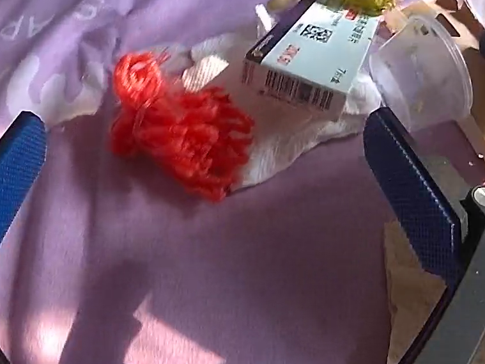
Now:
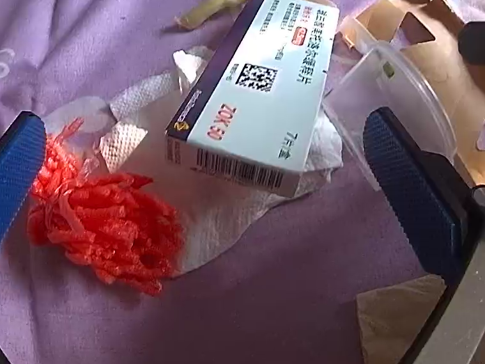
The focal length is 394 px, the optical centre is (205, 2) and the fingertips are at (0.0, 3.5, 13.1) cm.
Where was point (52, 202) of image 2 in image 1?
[145, 107]
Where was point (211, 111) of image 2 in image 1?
[281, 47]
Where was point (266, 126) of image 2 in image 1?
[323, 62]
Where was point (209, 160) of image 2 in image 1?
[276, 80]
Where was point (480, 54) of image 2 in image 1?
out of view
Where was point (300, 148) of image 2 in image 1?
[347, 80]
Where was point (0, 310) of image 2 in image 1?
[59, 216]
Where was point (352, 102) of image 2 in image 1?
[390, 62]
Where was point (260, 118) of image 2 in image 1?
[318, 56]
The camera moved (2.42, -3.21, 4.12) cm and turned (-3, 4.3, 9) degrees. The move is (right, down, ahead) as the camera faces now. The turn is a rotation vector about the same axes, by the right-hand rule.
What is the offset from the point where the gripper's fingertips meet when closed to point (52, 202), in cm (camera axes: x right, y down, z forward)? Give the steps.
In image 1: (145, 107)
Lens distortion: too large to triangulate
Depth ≈ 11.9 cm
Right of the camera ≈ -5.4 cm
Down from the camera ≈ 7.1 cm
From the fingertips = (right, down, depth) − fingertips = (-5.4, 7.1, 11.9) − (0.0, 3.5, 13.1) = (-5.4, 3.6, -1.2) cm
Would the fingertips close on that exact spot? no
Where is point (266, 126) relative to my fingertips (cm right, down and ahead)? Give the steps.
In image 1: (323, 62)
Lens distortion: small
Without the rotation = (323, 62) rotated by (3, -4.3, -9) degrees = (297, 24)
Shift in y = 24 − 126 = -102 px
Pixels from centre = 24 − 2 = 22 px
Depth = (focal length × move down − pixels from centre × move ahead) / shift = (394 × (-3.21) − 22 × 4.12) / (-102) = (-1264.74 − 90.64) / (-102) = -1355.38 / (-102) = 13.3 cm
Right of the camera ≈ 2.1 cm
Down from the camera ≈ 4.3 cm
From the fingertips = (right, down, depth) − fingertips = (2.1, 4.3, 13.3) − (0.0, 3.5, 13.1) = (2.1, 0.8, 0.2) cm
Would the fingertips close on that exact spot? maybe
